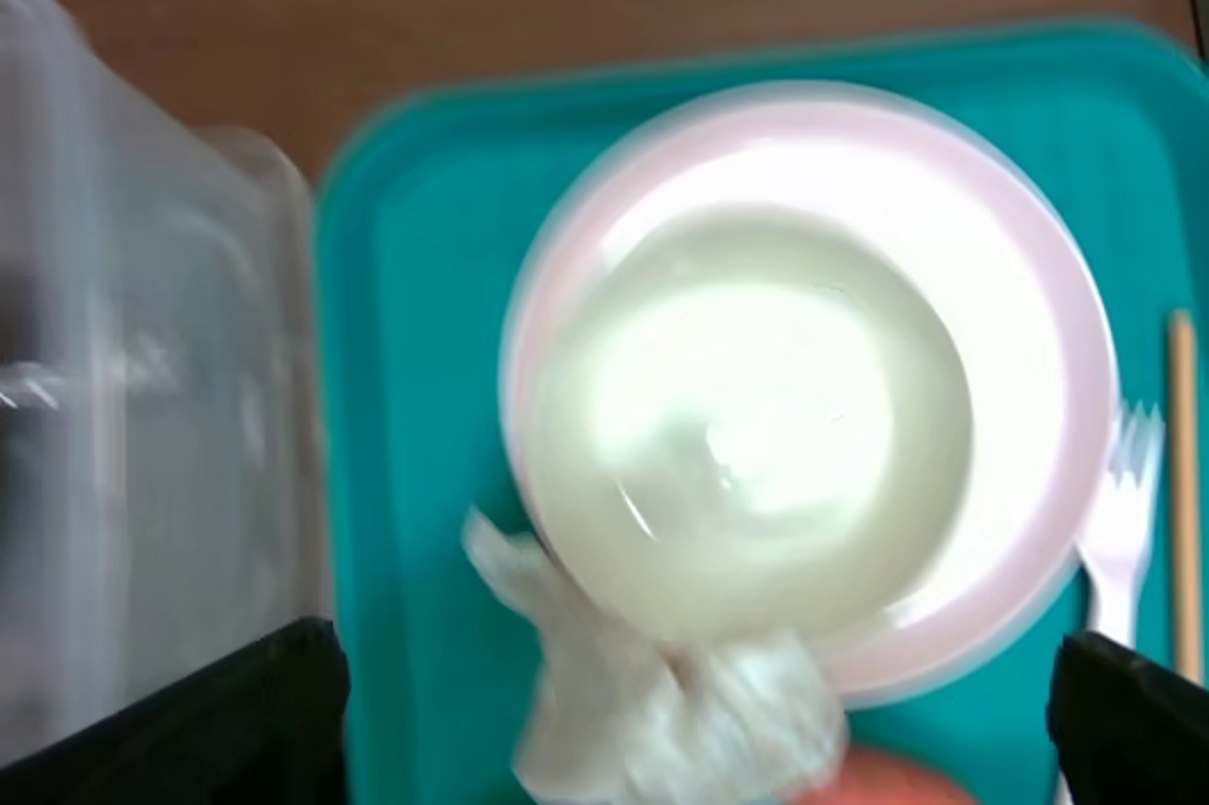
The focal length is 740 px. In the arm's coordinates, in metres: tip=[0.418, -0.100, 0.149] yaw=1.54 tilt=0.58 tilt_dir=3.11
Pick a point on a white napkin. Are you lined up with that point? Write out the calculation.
White napkin: pixel (676, 726)
Going straight down, the gripper lands at: (694, 558)
Offset right in the image ≈ -0.004 m
Offset up in the image ≈ -0.032 m
Image right, in the arm's axes = (cos(yaw), sin(yaw)) = (cos(1.54), sin(1.54)) = (0.031, 1.000)
Image up, in the arm's axes = (-sin(yaw), cos(yaw)) = (-1.000, 0.031)
Move = offset right * image right + offset up * image up = -0.004 * (0.031, 1.000) + (-0.032) * (-1.000, 0.031) = (0.032, -0.005) m
Goal = tip + move = (0.418, -0.100) + (0.032, -0.005) = (0.450, -0.105) m
Distance to move = sqrt(0.032^2 + (-0.005)^2) = 0.032 m
Lined up (within 0.02 m)? 0.032 >= 0.02, so no
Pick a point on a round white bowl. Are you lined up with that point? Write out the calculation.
Round white bowl: pixel (826, 151)
Going straight down, the gripper lands at: (694, 558)
Offset right in the image ≈ 0.040 m
Offset up in the image ≈ 0.127 m
Image right, in the arm's axes = (cos(yaw), sin(yaw)) = (cos(1.54), sin(1.54)) = (0.031, 1.000)
Image up, in the arm's axes = (-sin(yaw), cos(yaw)) = (-1.000, 0.031)
Move = offset right * image right + offset up * image up = 0.040 * (0.031, 1.000) + 0.127 * (-1.000, 0.031) = (-0.126, 0.044) m
Goal = tip + move = (0.418, -0.100) + (-0.126, 0.044) = (0.292, -0.056) m
Distance to move = sqrt((-0.126)^2 + 0.044^2) = 0.133 m
Lined up (within 0.02 m)? 0.133 >= 0.02, so no
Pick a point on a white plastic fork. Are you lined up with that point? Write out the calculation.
White plastic fork: pixel (1116, 539)
Going straight down, the gripper lands at: (694, 558)
Offset right in the image ≈ 0.135 m
Offset up in the image ≈ 0.007 m
Image right, in the arm's axes = (cos(yaw), sin(yaw)) = (cos(1.54), sin(1.54)) = (0.031, 1.000)
Image up, in the arm's axes = (-sin(yaw), cos(yaw)) = (-1.000, 0.031)
Move = offset right * image right + offset up * image up = 0.135 * (0.031, 1.000) + 0.007 * (-1.000, 0.031) = (-0.003, 0.135) m
Goal = tip + move = (0.418, -0.100) + (-0.003, 0.135) = (0.415, 0.035) m
Distance to move = sqrt((-0.003)^2 + 0.135^2) = 0.135 m
Lined up (within 0.02 m)? 0.135 >= 0.02, so no
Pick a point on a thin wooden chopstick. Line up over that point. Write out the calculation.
Thin wooden chopstick: pixel (1182, 329)
Going straight down, the gripper lands at: (694, 558)
Offset right in the image ≈ 0.160 m
Offset up in the image ≈ 0.075 m
Image right, in the arm's axes = (cos(yaw), sin(yaw)) = (cos(1.54), sin(1.54)) = (0.031, 1.000)
Image up, in the arm's axes = (-sin(yaw), cos(yaw)) = (-1.000, 0.031)
Move = offset right * image right + offset up * image up = 0.160 * (0.031, 1.000) + 0.075 * (-1.000, 0.031) = (-0.070, 0.162) m
Goal = tip + move = (0.418, -0.100) + (-0.070, 0.162) = (0.348, 0.062) m
Distance to move = sqrt((-0.070)^2 + 0.162^2) = 0.176 m
Lined up to begin with (within 0.02 m)? 0.176 >= 0.02, so no
